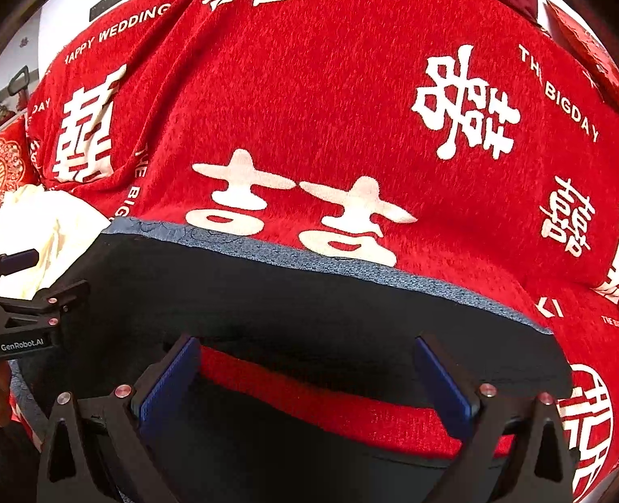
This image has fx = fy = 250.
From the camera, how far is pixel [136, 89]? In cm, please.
34.7
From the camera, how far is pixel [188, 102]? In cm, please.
34.1
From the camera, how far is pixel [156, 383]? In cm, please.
6.8
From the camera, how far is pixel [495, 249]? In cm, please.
35.3
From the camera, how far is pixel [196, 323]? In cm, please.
19.7
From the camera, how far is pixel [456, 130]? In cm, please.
28.9
